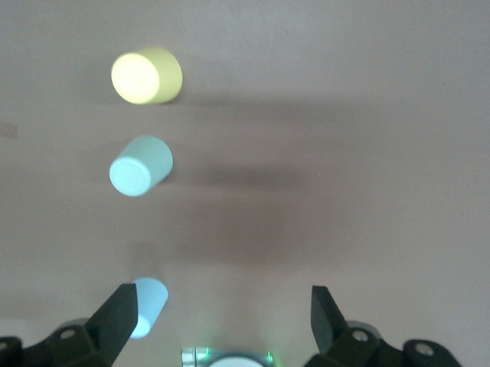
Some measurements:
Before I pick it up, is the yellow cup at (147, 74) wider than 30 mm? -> yes
